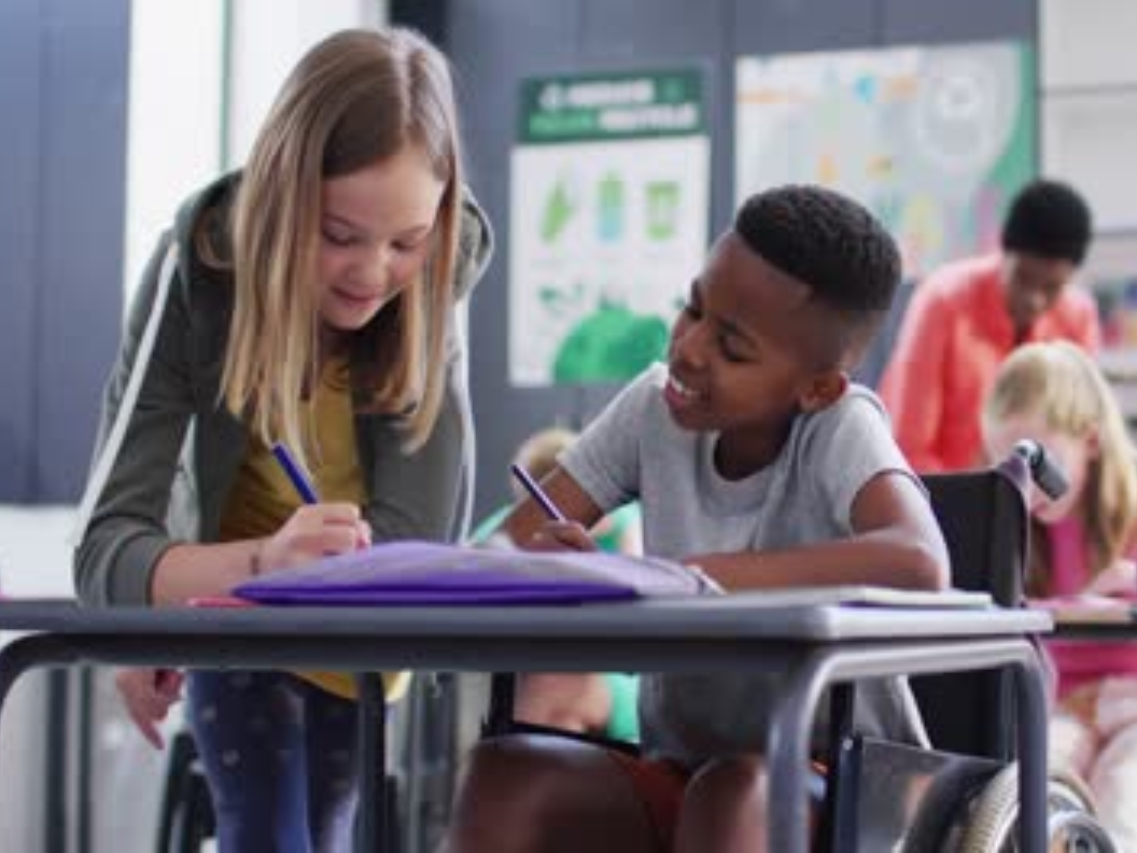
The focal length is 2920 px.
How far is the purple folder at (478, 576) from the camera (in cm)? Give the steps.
Endpoints: (234, 588), (718, 588)
Real size ≈ 26.7 cm
Size in the image = 718 - 234 = 484 px
Distance from the camera = focal length * real size / size in the image = 2920 * 26.7 / 484 = 161.1 cm
